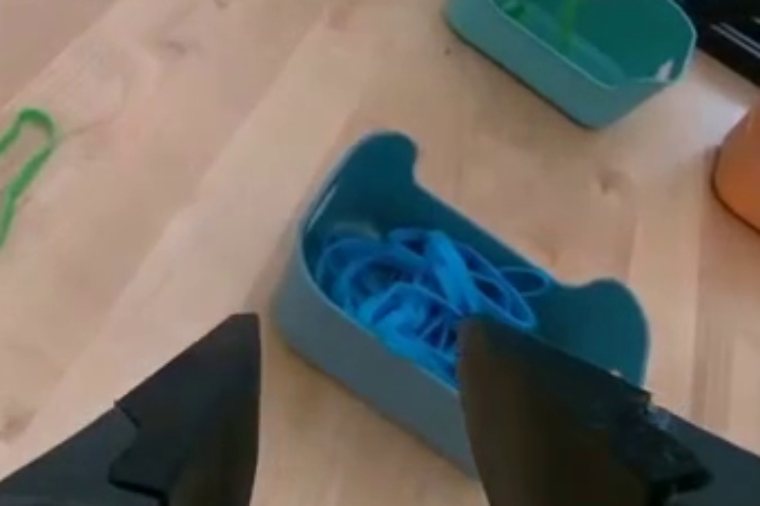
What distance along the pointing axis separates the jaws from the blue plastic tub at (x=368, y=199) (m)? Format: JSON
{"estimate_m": 0.235}
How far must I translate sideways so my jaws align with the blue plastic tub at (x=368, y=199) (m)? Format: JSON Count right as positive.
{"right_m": 0.025}
